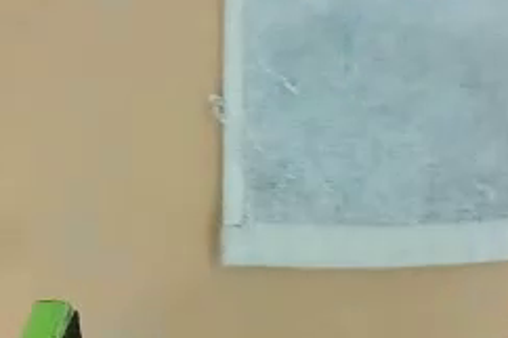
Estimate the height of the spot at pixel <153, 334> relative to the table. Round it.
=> 0 centimeters
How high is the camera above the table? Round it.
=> 28 centimeters
